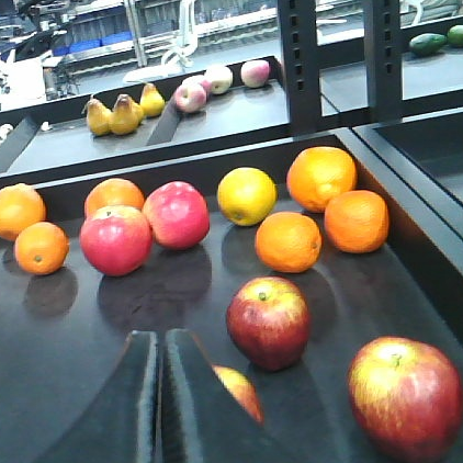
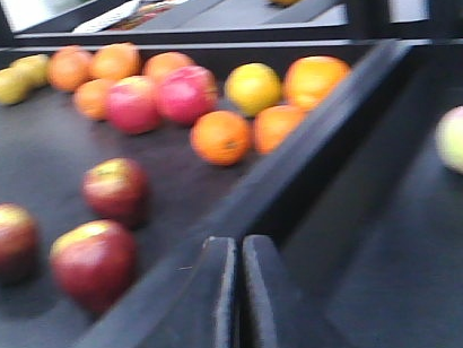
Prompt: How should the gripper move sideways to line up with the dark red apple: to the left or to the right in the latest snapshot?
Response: left

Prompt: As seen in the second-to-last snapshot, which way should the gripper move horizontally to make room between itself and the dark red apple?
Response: left

